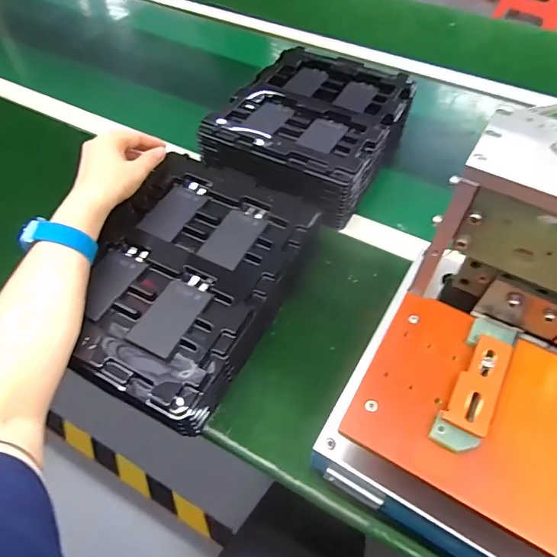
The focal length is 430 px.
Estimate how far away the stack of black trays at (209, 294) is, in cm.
46.9
